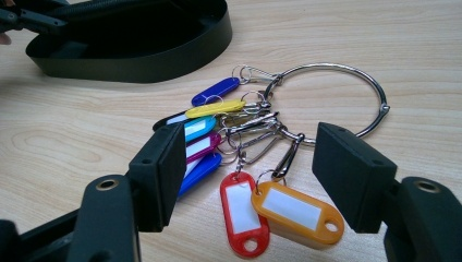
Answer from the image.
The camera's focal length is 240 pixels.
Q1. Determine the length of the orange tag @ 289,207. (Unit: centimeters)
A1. 4.7

